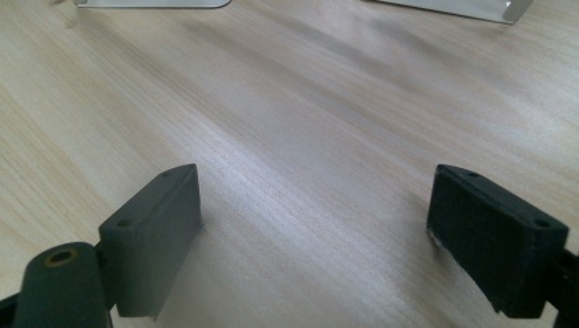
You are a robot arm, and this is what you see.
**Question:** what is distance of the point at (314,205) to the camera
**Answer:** 10.7 centimetres

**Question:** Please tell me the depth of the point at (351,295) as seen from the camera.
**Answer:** 9.3 centimetres

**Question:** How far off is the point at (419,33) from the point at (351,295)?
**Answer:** 13.2 centimetres

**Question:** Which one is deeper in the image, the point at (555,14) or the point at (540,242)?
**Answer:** The point at (555,14)

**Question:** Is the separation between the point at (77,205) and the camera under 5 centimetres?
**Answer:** No

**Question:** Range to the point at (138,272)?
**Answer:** 6.0 centimetres

